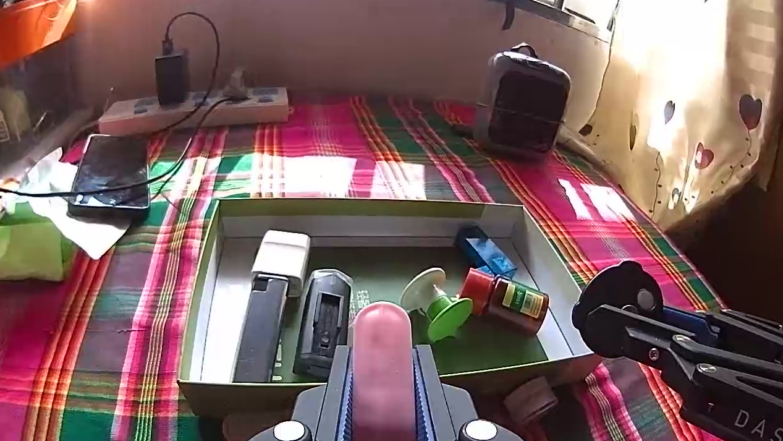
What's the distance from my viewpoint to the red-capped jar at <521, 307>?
0.22 metres.
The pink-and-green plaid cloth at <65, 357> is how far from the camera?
0.17 metres.
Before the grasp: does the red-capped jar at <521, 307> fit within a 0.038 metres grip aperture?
Yes.
